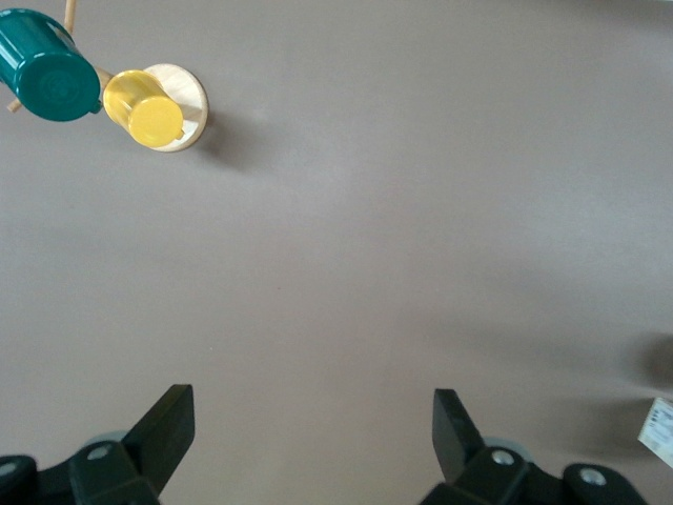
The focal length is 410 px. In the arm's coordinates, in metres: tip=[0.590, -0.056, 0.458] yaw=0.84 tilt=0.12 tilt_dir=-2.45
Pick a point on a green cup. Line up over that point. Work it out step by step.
Green cup: pixel (47, 64)
Where the gripper would land: (370, 276)
Offset right in the image: about -0.251 m
Offset up in the image: about 0.217 m
Image right, in the arm's axes = (cos(yaw), sin(yaw)) = (cos(0.84), sin(0.84)) = (0.667, 0.745)
Image up, in the arm's axes = (-sin(yaw), cos(yaw)) = (-0.745, 0.667)
Move = offset right * image right + offset up * image up = -0.251 * (0.667, 0.745) + 0.217 * (-0.745, 0.667) = (-0.329, -0.042) m
New position = tip + move = (0.590, -0.056) + (-0.329, -0.042) = (0.261, -0.098) m
Distance to move = sqrt((-0.329)^2 + (-0.042)^2) = 0.332 m
Lined up to begin with (within 0.02 m)? 0.332 >= 0.02, so no
